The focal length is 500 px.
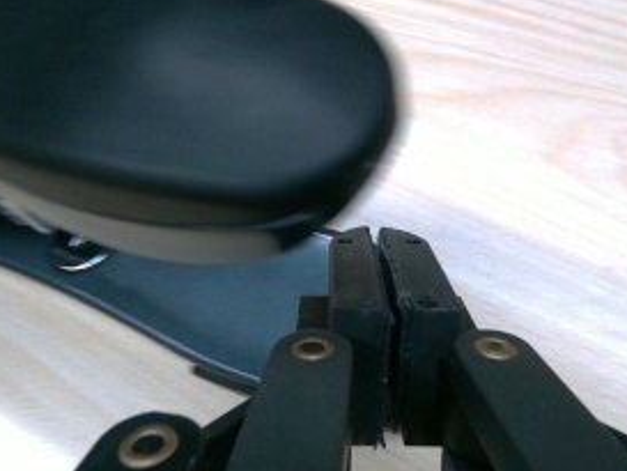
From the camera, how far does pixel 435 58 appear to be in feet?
0.60

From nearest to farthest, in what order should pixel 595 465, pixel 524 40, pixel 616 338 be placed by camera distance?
1. pixel 595 465
2. pixel 616 338
3. pixel 524 40

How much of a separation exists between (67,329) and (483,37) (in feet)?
0.57

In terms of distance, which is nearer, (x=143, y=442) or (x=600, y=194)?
(x=143, y=442)

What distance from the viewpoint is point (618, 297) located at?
13.4cm

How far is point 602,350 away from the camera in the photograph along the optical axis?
128mm

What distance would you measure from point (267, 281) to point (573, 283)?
0.09 m

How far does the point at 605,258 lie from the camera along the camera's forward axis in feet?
0.46

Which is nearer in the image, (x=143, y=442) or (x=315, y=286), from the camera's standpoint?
(x=143, y=442)

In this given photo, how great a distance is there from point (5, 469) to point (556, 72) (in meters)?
0.21

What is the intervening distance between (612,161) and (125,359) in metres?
0.16

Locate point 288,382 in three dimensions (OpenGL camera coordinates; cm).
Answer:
(-0.3, -1.9, -6.4)

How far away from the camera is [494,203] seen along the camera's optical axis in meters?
0.15

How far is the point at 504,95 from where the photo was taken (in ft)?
0.56

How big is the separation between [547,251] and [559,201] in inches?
0.70

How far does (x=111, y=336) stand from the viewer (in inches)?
5.99

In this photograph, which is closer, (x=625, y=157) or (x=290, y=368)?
(x=290, y=368)

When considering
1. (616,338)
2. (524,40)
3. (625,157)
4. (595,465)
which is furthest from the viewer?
(524,40)

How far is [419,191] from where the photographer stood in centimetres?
15.9

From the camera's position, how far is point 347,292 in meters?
0.08

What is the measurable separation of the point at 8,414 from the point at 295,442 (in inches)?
5.15

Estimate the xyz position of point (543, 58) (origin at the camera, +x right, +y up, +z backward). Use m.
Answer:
(0.082, 0.063, -0.175)

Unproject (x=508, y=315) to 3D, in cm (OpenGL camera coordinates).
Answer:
(5.4, -2.2, -13.6)
